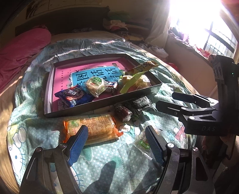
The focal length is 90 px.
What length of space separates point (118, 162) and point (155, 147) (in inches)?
3.40

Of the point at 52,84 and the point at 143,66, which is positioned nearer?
the point at 52,84

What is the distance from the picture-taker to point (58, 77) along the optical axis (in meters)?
0.243

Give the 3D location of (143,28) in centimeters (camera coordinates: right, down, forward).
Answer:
(52.2, -147.8, 135.3)

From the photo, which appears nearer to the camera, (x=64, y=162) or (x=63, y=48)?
(x=64, y=162)

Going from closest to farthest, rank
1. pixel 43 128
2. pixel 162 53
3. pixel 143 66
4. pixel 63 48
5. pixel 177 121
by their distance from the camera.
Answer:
1. pixel 43 128
2. pixel 177 121
3. pixel 143 66
4. pixel 63 48
5. pixel 162 53

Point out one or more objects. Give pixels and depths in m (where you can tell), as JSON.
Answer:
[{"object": "orange cracker pack", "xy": [91, 128], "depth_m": 0.143}, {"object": "dark shallow box", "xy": [103, 103], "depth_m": 0.182}, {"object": "clear-wrapped snack", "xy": [143, 144]}, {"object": "bright window", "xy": [209, 30]}, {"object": "black packet", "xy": [141, 103], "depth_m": 0.203}, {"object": "small dark red snack", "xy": [123, 112], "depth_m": 0.181}]

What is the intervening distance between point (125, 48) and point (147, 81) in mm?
457

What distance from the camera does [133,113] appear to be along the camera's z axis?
7.66 inches

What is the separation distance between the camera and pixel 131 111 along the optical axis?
19.6cm

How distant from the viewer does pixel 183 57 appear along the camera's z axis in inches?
46.33

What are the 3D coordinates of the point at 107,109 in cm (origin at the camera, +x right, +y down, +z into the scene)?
(-2.1, 1.5, 19.4)

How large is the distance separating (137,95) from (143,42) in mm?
1718

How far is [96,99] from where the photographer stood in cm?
20.9

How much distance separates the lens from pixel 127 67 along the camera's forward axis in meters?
0.332

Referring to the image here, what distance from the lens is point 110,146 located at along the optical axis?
5.93 inches

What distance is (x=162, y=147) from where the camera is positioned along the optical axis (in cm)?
7.1

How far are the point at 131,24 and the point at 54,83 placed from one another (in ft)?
6.071
